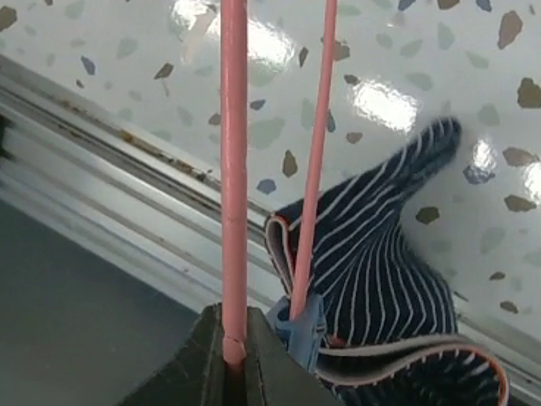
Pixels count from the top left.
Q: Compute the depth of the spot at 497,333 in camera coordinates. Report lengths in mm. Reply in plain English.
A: From the lens, the spot at 497,333 is about 415 mm away.
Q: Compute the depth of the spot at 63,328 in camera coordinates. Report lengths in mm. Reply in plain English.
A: From the lens, the spot at 63,328 is about 551 mm away.
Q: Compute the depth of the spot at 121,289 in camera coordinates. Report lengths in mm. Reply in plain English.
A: From the lens, the spot at 121,289 is about 509 mm away.
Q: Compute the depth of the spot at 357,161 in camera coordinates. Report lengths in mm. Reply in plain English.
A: From the lens, the spot at 357,161 is about 404 mm away.
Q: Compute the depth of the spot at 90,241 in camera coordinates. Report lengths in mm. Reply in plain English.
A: From the lens, the spot at 90,241 is about 502 mm away.
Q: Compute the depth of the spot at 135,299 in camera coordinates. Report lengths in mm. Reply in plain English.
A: From the lens, the spot at 135,299 is about 508 mm away.
